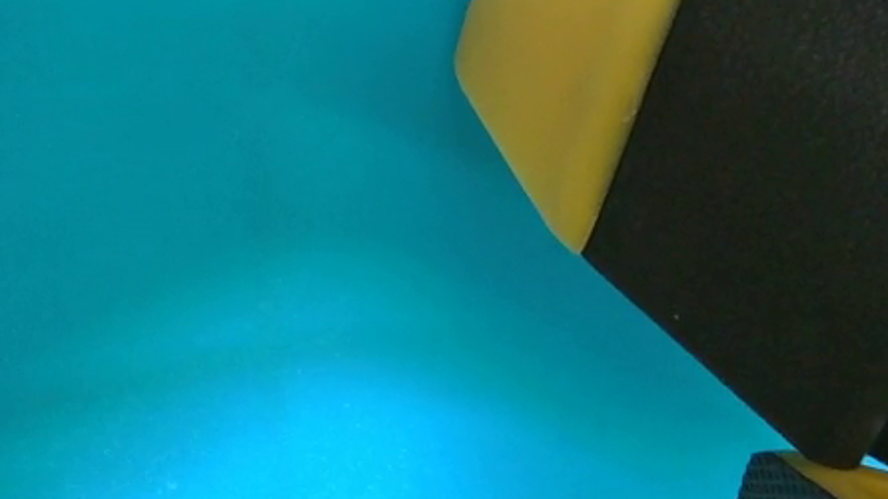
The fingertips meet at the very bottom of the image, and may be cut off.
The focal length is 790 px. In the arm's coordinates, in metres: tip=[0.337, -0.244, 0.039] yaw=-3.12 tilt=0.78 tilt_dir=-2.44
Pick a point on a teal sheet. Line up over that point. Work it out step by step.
Teal sheet: pixel (114, 192)
Where the gripper would land: (236, 427)
Error right in the picture ≈ -0.019 m
Error up in the picture ≈ 0.035 m
Picture right, in the arm's axes = (cos(yaw), sin(yaw)) = (cos(-3.12), sin(-3.12)) = (-1.000, -0.022)
Picture up, in the arm's axes = (-sin(yaw), cos(yaw)) = (0.022, -1.000)
Move = error right · picture right + error up · picture up = -0.019 · (-1.000, -0.022) + 0.035 · (0.022, -1.000) = (0.020, -0.035) m
Target = tip + move = (0.337, -0.244) + (0.020, -0.035) = (0.357, -0.279) m
Distance to move = √(0.020² + (-0.035)²) = 0.040 m
Lined up before the move (within 0.02 m)? 0.040 ≥ 0.02, so no
